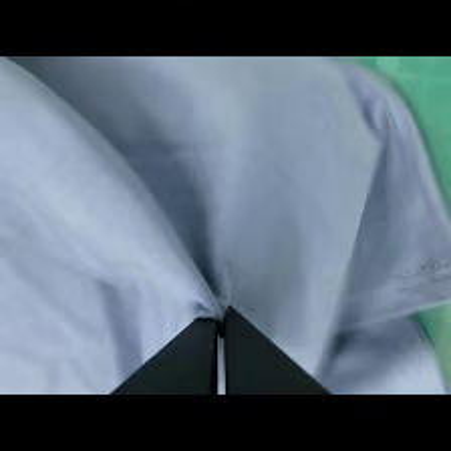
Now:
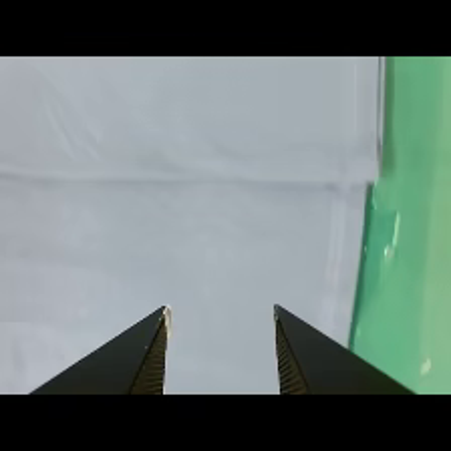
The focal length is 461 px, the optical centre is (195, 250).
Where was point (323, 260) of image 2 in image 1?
out of view
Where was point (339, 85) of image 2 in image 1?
out of view
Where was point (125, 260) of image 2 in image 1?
out of view
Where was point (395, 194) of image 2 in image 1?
out of view
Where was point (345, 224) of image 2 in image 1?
out of view
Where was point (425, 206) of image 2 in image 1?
out of view
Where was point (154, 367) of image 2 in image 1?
on the gripper
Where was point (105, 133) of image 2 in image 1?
hidden
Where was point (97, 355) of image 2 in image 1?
on the gripper
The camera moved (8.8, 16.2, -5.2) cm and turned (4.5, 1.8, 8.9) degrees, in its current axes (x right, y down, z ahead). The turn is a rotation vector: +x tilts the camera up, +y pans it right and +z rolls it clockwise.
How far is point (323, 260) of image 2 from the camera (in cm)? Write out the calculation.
In image 1: out of view, so can't triangulate
Depth ≈ 33.0 cm
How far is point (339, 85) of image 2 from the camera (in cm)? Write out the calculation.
In image 1: out of view, so can't triangulate
Depth ≈ 30.6 cm
